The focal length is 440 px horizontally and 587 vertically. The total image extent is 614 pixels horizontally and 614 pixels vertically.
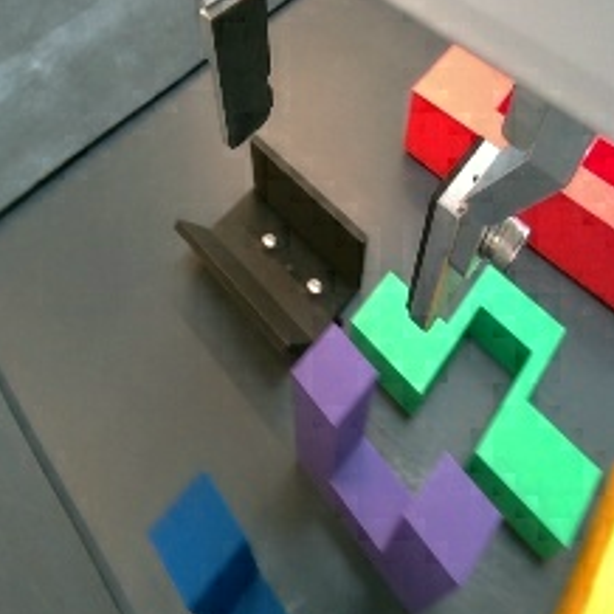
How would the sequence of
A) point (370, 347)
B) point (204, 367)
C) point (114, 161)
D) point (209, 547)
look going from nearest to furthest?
point (209, 547), point (370, 347), point (204, 367), point (114, 161)

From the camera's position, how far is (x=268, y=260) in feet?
1.176

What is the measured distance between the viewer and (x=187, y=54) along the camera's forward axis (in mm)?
461

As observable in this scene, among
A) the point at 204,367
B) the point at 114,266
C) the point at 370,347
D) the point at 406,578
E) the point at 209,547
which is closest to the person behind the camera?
the point at 209,547

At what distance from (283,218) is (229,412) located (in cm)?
13.3

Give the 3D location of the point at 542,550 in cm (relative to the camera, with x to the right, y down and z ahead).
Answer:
(14.2, 11.0, 26.6)

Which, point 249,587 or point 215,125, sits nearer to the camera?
point 249,587

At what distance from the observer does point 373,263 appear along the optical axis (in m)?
0.364

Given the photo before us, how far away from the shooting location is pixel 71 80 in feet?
1.339

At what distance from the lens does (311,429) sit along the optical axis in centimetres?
23.5

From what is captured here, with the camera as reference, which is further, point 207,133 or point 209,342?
point 207,133

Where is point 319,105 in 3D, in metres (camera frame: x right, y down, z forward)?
(0.013, -0.155, 0.446)

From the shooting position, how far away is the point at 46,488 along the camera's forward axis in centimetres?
28.0

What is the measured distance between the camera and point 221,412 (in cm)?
31.2

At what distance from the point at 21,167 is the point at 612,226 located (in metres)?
0.484

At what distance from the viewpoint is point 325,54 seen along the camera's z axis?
0.480 m

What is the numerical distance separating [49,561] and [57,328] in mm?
140

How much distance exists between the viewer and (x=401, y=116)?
437 mm

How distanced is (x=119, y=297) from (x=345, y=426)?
0.729ft

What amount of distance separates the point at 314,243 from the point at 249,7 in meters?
0.231

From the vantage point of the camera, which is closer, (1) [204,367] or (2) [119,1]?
(1) [204,367]

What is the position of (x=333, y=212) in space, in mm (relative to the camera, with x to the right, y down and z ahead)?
(20, -52, 323)

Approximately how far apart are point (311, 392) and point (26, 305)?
0.269 metres
